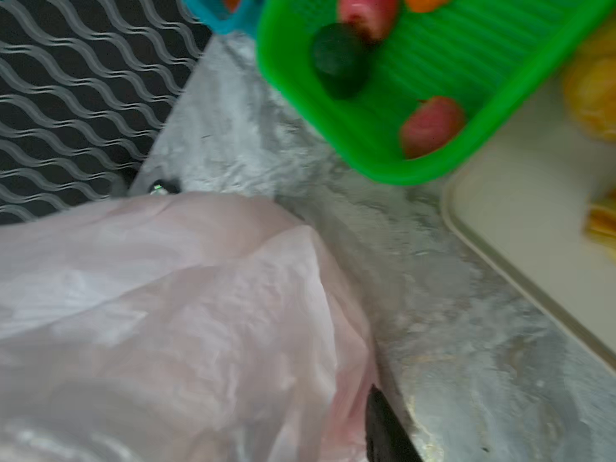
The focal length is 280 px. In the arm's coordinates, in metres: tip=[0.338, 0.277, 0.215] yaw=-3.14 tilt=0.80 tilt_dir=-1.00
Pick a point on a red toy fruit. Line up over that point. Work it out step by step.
Red toy fruit: pixel (437, 121)
Spot straight below the gripper: (420, 336)
Offset right in the picture ~ 0.034 m
Offset up in the picture ~ 0.169 m
Picture right, in the arm's axes = (cos(yaw), sin(yaw)) = (cos(-3.14), sin(-3.14)) = (-1.000, -0.002)
Picture up, in the arm's axes = (-sin(yaw), cos(yaw)) = (0.002, -1.000)
Move = offset right * picture right + offset up * picture up = 0.034 * (-1.000, -0.002) + 0.169 * (0.002, -1.000) = (-0.034, -0.169) m
Target = tip + move = (0.338, 0.277) + (-0.034, -0.169) = (0.304, 0.108) m
Length of the move = sqrt((-0.034)**2 + (-0.169)**2) = 0.172 m
Lined up already (within 0.02 m)? 0.172 >= 0.02, so no
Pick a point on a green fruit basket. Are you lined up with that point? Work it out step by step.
Green fruit basket: pixel (476, 51)
Spot straight below the gripper: (420, 336)
Offset right in the picture ~ 0.070 m
Offset up in the picture ~ 0.253 m
Picture right, in the arm's axes = (cos(yaw), sin(yaw)) = (cos(-3.14), sin(-3.14)) = (-1.000, -0.002)
Picture up, in the arm's axes = (-sin(yaw), cos(yaw)) = (0.002, -1.000)
Move = offset right * picture right + offset up * picture up = 0.070 * (-1.000, -0.002) + 0.253 * (0.002, -1.000) = (-0.069, -0.253) m
Target = tip + move = (0.338, 0.277) + (-0.069, -0.253) = (0.269, 0.024) m
Length of the move = sqrt((-0.069)**2 + (-0.253)**2) = 0.262 m
Lined up (within 0.02 m)? 0.262 >= 0.02, so no
